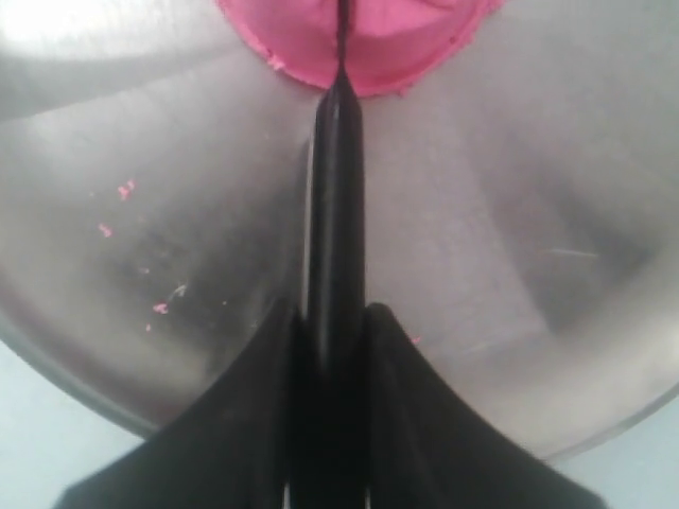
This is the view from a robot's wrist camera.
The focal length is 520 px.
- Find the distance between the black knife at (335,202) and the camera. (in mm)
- approx. 113 mm
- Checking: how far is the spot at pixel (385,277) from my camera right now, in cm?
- approx. 13.8 cm
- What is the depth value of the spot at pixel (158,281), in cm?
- approx. 12.9 cm
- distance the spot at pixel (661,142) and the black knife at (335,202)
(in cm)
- approx. 10.0 cm
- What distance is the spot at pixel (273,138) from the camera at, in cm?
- approx. 13.6 cm
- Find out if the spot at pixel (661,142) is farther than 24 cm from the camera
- nope
